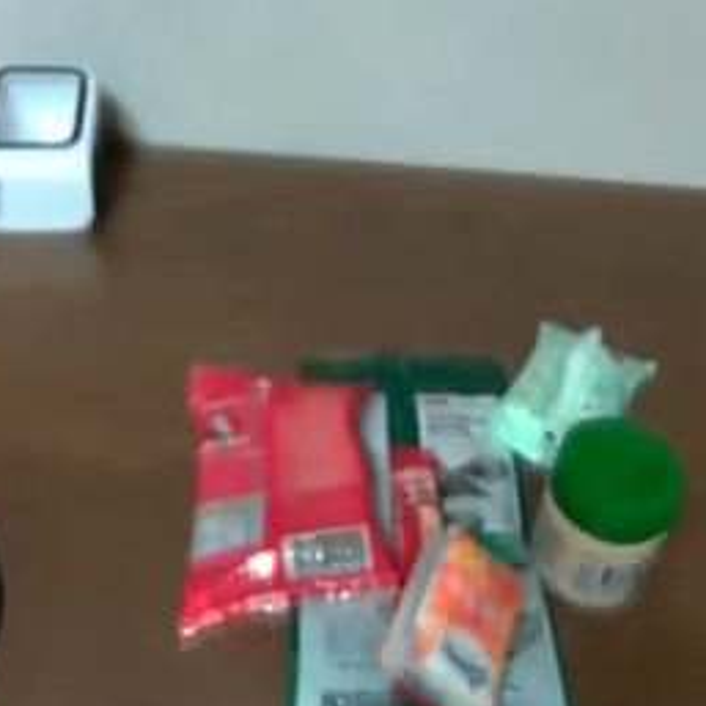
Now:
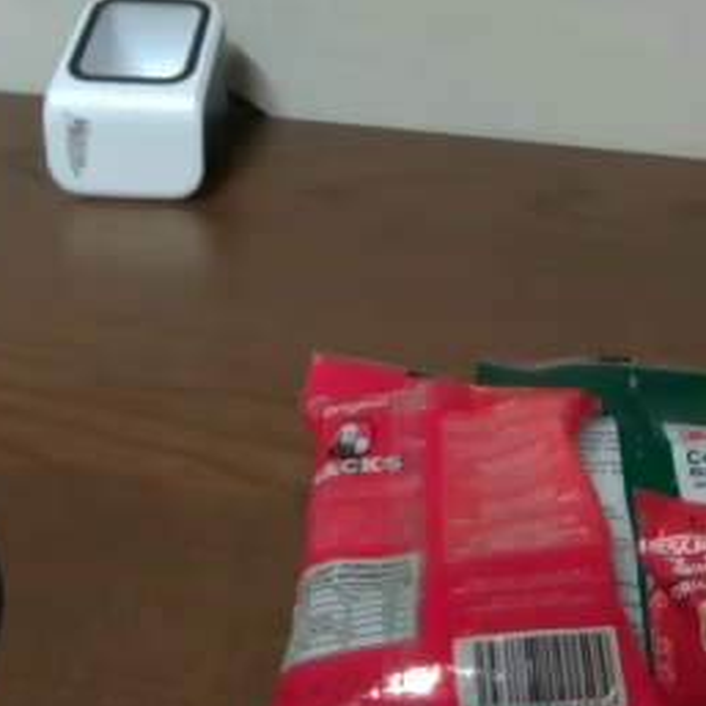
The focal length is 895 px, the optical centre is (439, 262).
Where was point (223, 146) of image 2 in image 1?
[105, 180]
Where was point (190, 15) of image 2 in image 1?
[72, 83]
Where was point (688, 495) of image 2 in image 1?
[424, 442]
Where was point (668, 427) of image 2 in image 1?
[419, 397]
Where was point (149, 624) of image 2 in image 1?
[107, 544]
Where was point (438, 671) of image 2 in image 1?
[274, 555]
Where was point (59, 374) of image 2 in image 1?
[15, 385]
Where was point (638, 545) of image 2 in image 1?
[391, 475]
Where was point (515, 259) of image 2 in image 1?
[329, 270]
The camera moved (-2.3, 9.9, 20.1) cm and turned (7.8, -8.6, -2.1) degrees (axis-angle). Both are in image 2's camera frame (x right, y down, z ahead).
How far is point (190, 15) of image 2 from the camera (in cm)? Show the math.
Match in image 1: (72, 83)
Lens distortion: small
Without the rotation = (72, 83) rotated by (-7.8, 8.6, 2.1) degrees = (230, 203)
Disparity in y = 203 − 15 = 188 px
Pixels from centre = 203 − 262 = -59 px
Depth = (focal length × move down − pixels from centre × move ahead) / disparity = (895 × 9.9 − (-59) × 20.1) / 188 = (8860.5 − (-1185.9)) / 188 = 10046.4 / 188 = 53.4 cm
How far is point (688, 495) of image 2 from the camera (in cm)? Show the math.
Match in image 1: (424, 442)
Lens distortion: small
Without the rotation = (424, 442) rotated by (-7.8, 8.6, 2.1) degrees = (552, 577)
Disparity in x = 552 − 688 = -136 px
Pixels from centre = 552 − 439 = 113 px
Depth = (focal length × move right − pixels from centre × move ahead) / disparity = (895 × (-2.3) − 113 × 20.1) / (-136) = (-2058.5 − 2271.3) / (-136) = -4329.8 / (-136) = 31.8 cm
